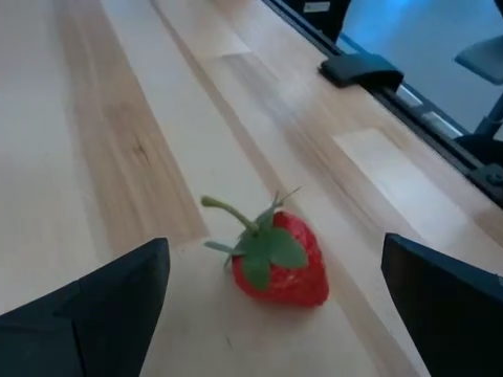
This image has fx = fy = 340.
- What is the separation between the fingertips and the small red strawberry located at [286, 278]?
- 10 millimetres
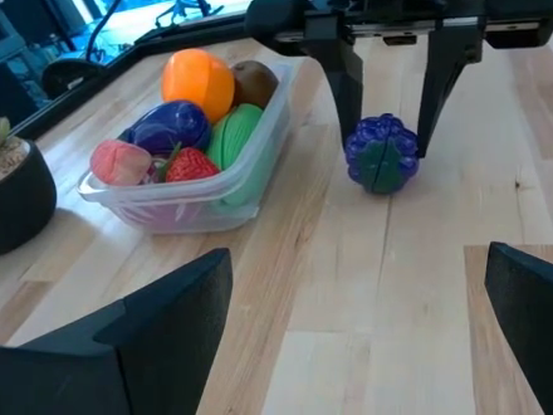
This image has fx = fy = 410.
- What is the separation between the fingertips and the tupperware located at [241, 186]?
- 160 millimetres
